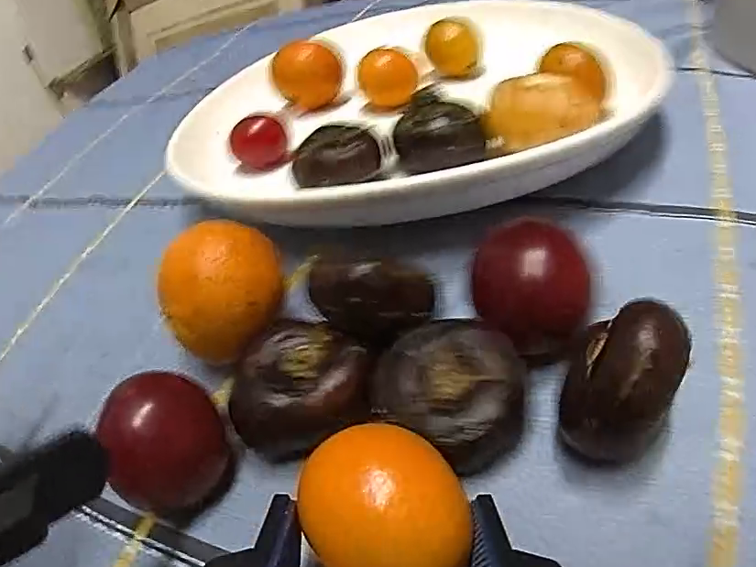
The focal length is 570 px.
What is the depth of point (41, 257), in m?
0.304
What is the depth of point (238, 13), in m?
1.073
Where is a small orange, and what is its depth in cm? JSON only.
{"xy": [386, 512], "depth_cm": 10.2}
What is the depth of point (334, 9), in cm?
52.4
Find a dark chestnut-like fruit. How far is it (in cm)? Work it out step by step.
Location: (445, 390)
Edge pixels: (392, 344), (521, 432)
Apparent span = sqrt((521 - 392)**2 + (432 - 344)**2) = 156 px
Real span ~ 4.1 cm
Distance = focal length * real span / apparent span = 570 * 4.1 / 156 = 15.0 cm
